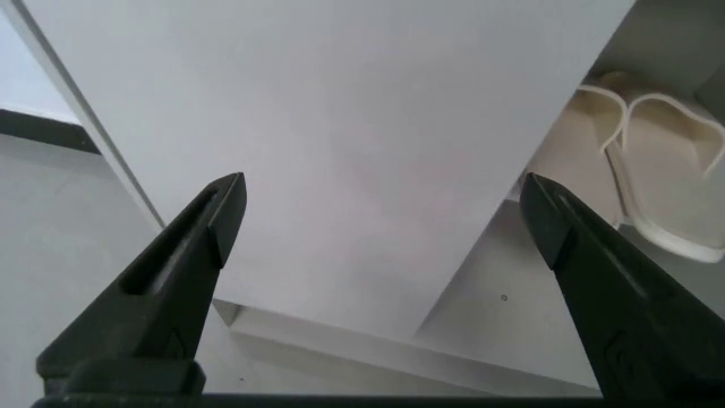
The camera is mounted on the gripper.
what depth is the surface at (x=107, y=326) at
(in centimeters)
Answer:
Approximately 6.6cm
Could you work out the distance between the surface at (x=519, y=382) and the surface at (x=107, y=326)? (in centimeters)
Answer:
Approximately 46.4cm
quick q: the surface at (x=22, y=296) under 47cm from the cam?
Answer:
No
